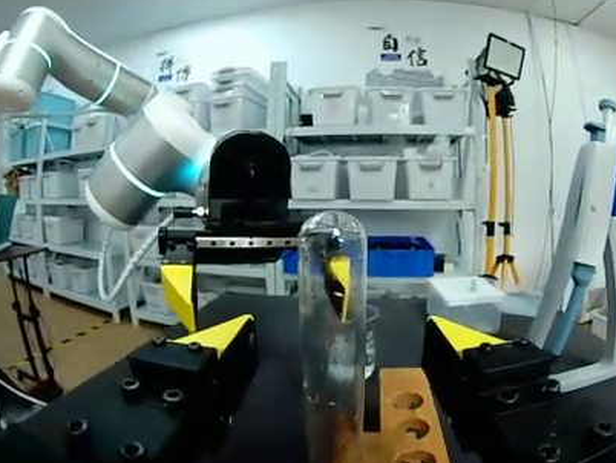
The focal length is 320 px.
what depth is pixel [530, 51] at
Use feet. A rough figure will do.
6 ft
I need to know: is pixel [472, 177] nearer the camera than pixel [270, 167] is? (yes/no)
no
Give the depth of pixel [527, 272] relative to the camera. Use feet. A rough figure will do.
7 ft
